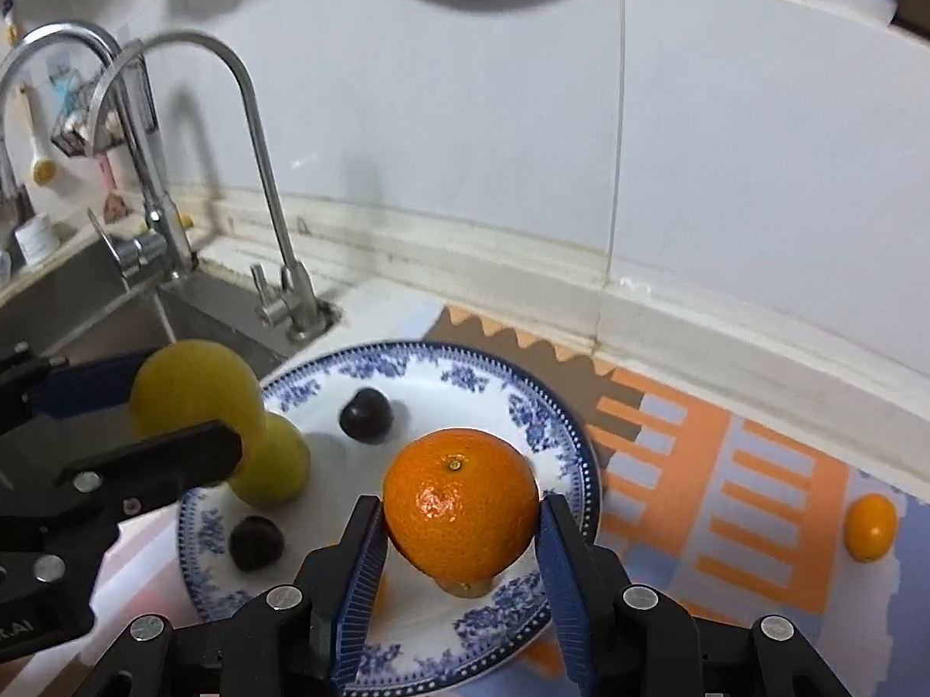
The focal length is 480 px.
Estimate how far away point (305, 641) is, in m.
0.07
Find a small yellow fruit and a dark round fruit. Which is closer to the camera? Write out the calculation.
Small yellow fruit: at (275, 474), depth ≈ 21.8 cm
Dark round fruit: at (365, 418), depth ≈ 25.5 cm
Compare the depths: 21.8 < 25.5
Answer: small yellow fruit
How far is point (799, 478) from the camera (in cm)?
21.8
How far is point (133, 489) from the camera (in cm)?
9.6
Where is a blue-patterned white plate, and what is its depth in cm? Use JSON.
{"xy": [429, 641], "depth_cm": 17.3}
